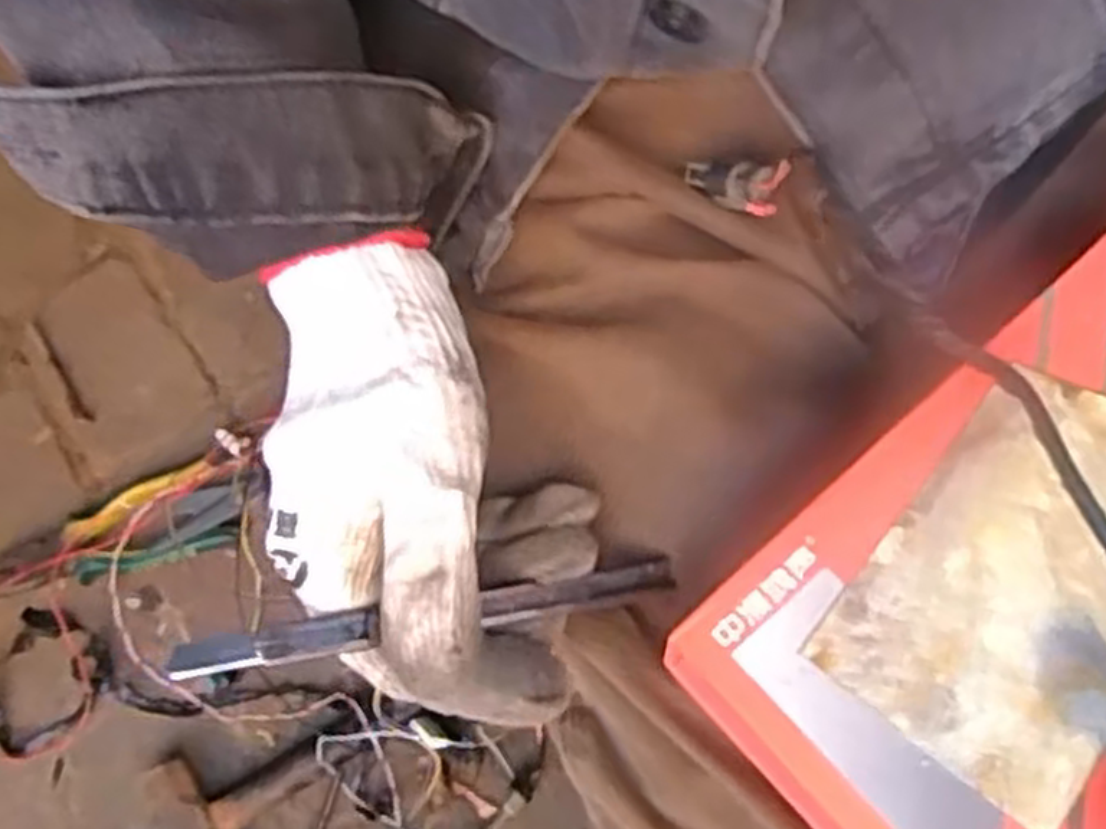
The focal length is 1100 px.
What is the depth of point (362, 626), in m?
0.32
